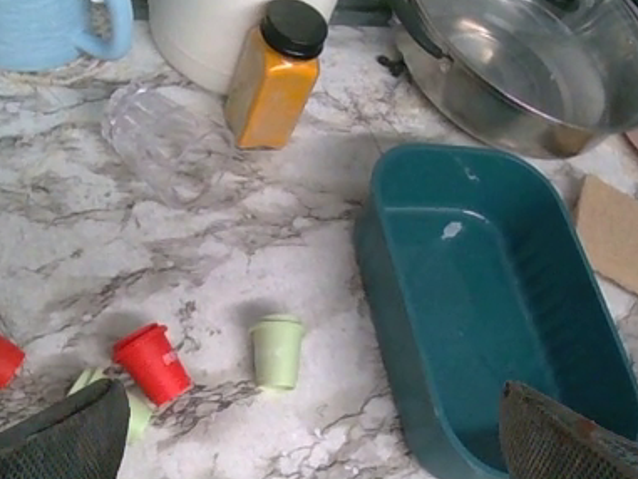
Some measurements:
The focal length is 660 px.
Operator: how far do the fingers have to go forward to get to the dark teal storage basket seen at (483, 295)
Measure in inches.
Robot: roughly 10.1 inches
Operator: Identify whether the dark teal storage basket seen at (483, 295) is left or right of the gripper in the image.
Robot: right
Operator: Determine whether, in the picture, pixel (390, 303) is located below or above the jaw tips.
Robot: above
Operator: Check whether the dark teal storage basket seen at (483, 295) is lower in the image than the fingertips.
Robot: no
